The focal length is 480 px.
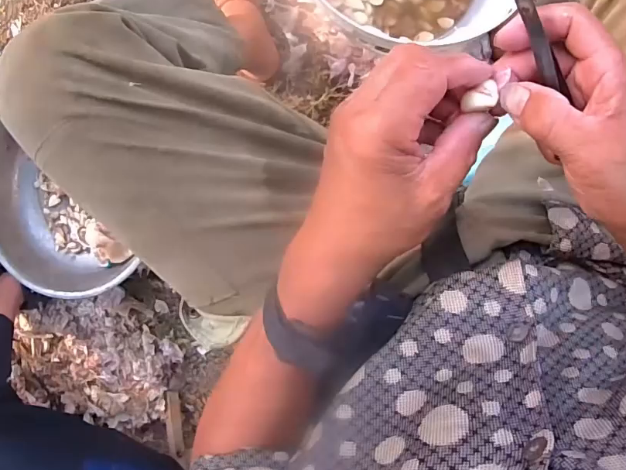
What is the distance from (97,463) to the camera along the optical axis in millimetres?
657

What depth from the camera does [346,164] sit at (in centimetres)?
24.8

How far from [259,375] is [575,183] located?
0.768 feet

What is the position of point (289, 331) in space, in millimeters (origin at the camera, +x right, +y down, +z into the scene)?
(-15, 60, 294)

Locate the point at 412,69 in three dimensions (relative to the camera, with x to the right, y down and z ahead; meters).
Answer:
(0.051, -0.084, 0.229)

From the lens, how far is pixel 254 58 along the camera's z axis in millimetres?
669

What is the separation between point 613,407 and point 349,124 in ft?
0.66

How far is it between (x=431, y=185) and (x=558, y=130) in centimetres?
7.4

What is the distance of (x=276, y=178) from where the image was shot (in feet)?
1.21

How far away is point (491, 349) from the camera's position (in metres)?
0.25

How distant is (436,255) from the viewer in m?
0.34

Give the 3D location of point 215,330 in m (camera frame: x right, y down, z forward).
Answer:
(-0.082, 0.081, 0.395)

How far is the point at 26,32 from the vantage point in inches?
10.90

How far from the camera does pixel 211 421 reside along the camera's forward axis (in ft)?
1.12

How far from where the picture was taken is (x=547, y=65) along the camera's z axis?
226mm
